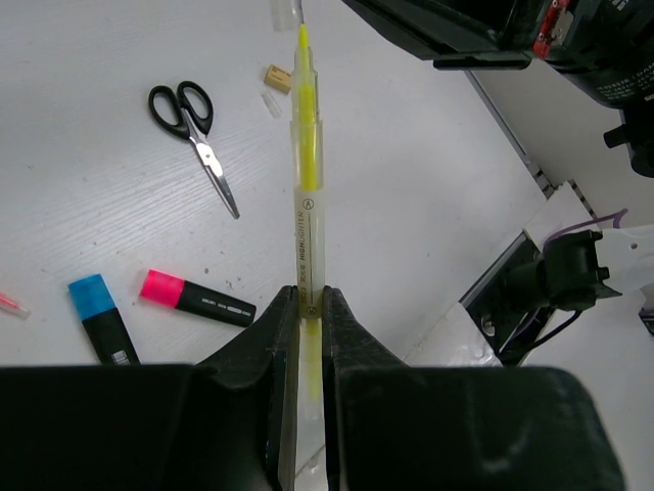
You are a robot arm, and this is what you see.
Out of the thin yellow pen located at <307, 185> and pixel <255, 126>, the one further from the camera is pixel <255, 126>.
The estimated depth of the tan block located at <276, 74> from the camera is 48.1 cm.
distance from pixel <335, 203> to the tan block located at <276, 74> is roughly 17.2 cm
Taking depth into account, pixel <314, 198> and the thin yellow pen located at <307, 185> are 0.5 cm apart.
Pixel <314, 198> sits 12.5 cm from the camera.
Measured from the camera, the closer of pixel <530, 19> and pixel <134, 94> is pixel <530, 19>.
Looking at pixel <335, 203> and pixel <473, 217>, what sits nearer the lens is pixel <335, 203>.
